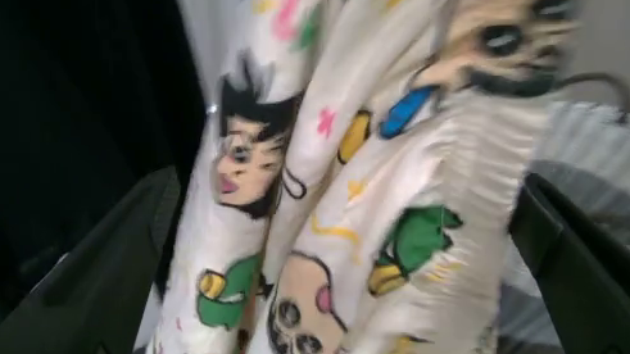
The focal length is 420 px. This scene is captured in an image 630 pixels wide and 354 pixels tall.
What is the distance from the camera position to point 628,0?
3.892ft

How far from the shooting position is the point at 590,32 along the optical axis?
4.170ft

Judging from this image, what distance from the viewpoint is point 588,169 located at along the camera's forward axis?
806 millimetres

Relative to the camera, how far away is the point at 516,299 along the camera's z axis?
0.650 meters

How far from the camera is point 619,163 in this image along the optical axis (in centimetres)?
76.8

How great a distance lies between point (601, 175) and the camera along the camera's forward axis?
79.9 cm

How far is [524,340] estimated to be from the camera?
0.730 m

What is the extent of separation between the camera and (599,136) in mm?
753

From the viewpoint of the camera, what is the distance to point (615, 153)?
762 mm
